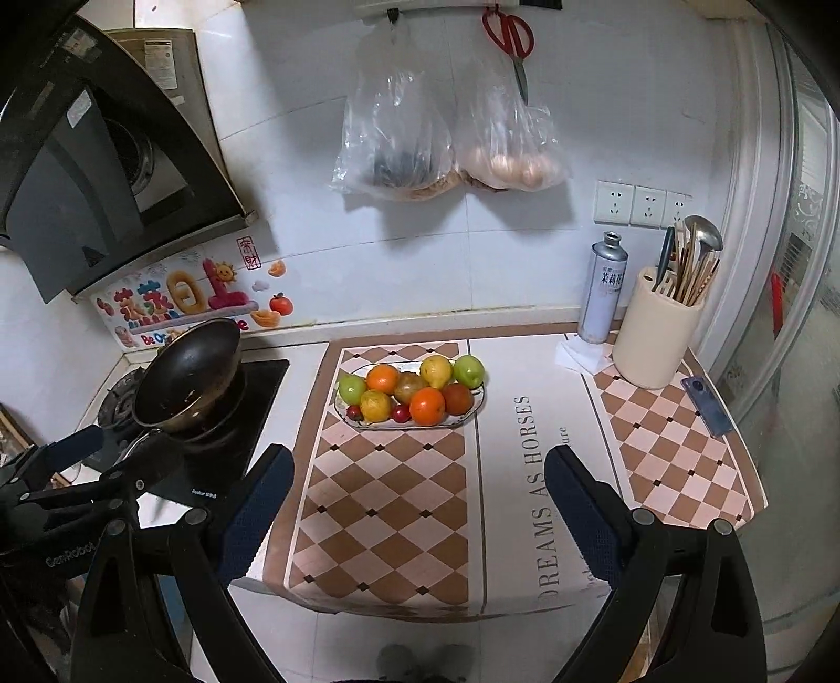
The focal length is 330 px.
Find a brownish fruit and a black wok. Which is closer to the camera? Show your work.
Brownish fruit: at (459, 399), depth ≈ 53.1 cm
Black wok: at (179, 390), depth ≈ 61.6 cm
Comparison: 53.1 < 61.6
Closer: brownish fruit
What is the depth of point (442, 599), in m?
0.34
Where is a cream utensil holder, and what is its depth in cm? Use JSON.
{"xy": [657, 328], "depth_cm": 45.6}
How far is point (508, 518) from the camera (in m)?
0.42
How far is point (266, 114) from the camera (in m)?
0.42
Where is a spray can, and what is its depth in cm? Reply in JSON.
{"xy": [608, 266], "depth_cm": 52.6}
